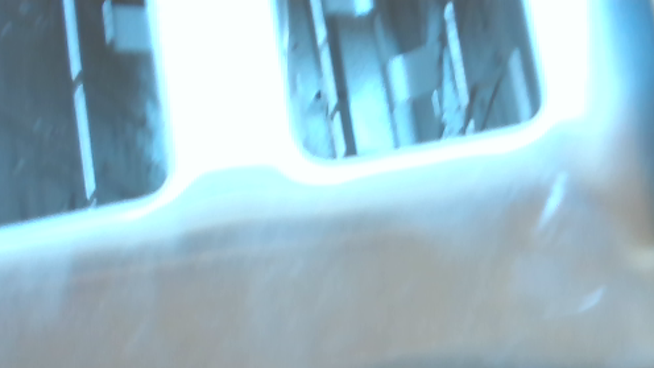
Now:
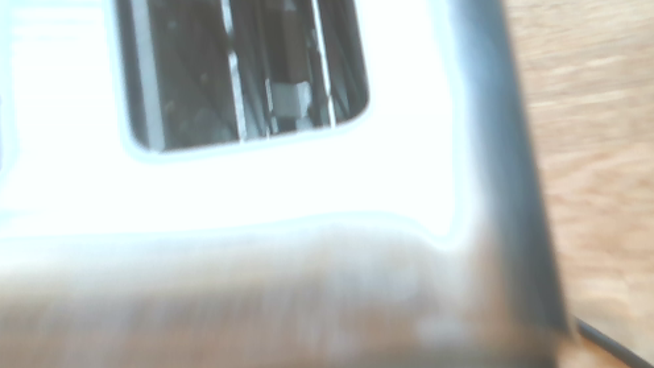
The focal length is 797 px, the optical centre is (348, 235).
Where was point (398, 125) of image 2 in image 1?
[573, 127]
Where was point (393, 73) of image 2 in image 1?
[563, 70]
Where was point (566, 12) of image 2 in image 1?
out of view
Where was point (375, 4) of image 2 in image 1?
out of view
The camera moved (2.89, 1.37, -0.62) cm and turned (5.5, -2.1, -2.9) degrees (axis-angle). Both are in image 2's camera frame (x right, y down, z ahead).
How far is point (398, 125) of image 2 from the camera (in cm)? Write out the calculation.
Match in image 1: (573, 127)
Lens distortion: small
With the camera's turn undone = (573, 127) rotated by (-5.5, 2.1, 2.9) degrees = (606, 216)
Disparity in x = 606 - 398 = 208 px
Pixels from centre = 606 - 348 = 258 px
Depth = (focal length · move right - pixels from centre · move ahead) / disparity = (797 · 2.89 - 258 · (-0.62)) / 208 = (2303.33 - (-159.96)) / 208 = 2463.29 / 208 = 11.8 cm
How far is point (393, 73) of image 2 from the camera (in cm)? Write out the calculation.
Match in image 1: (563, 70)
Lens distortion: small
With the camera's turn undone = (563, 70) rotated by (-5.5, 2.1, 2.9) degrees = (597, 159)
Disparity in x = 597 - 393 = 204 px
Pixels from centre = 597 - 348 = 249 px
Depth = (focal length · move right - pixels from centre · move ahead) / disparity = (797 · 2.89 - 249 · (-0.62)) / 204 = (2303.33 - (-154.38)) / 204 = 2457.71 / 204 = 12.0 cm
